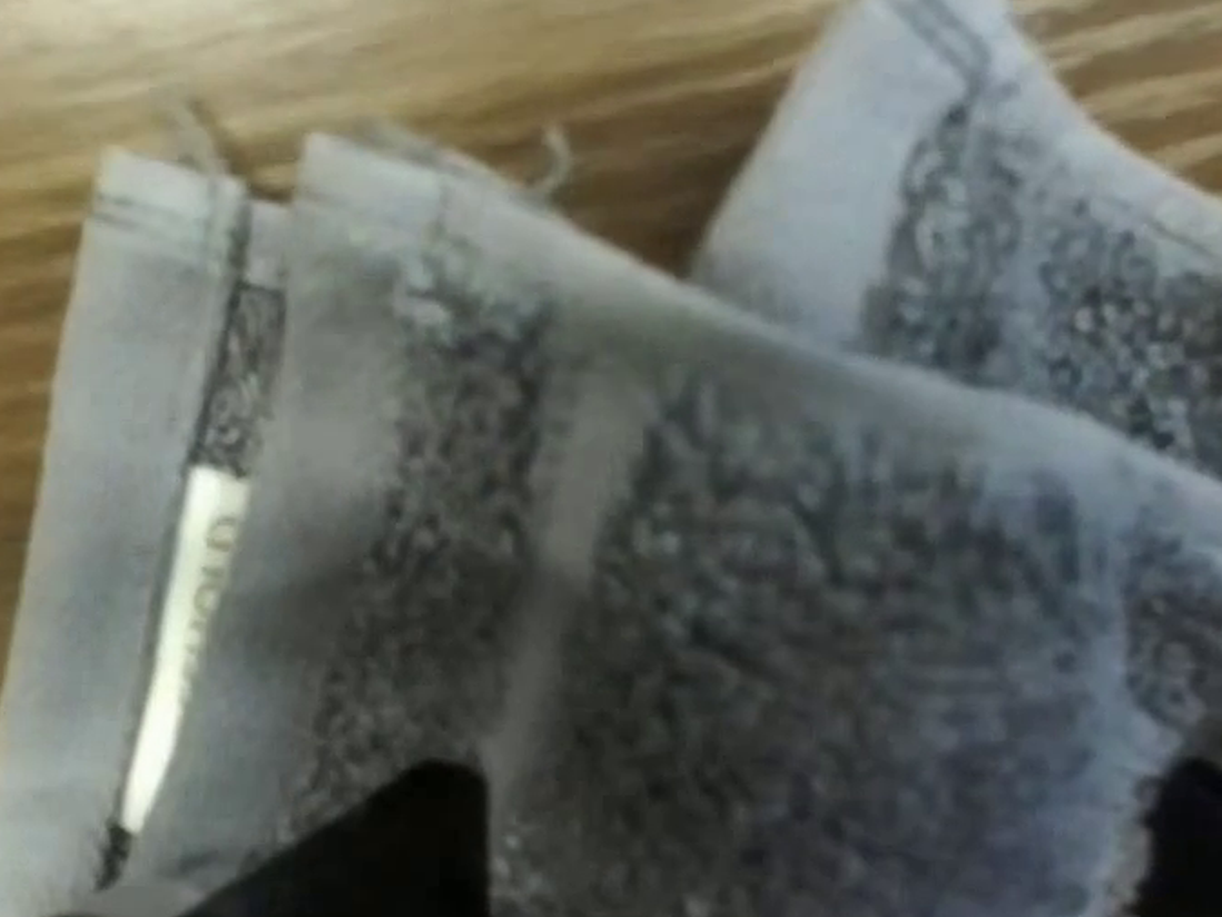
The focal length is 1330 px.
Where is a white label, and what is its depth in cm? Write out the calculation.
Pixel: (215, 494)
Endpoints: (137, 829), (221, 472)
Apparent size = √((221 − 137)² + (829 − 472)²) = 367 px
True size ≈ 4.6 cm
Distance = focal length × true size / apparent size = 1330 × 4.6 / 367 = 16.7 cm
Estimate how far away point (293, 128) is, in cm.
15.0
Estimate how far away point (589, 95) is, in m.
0.148
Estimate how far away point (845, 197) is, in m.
0.143
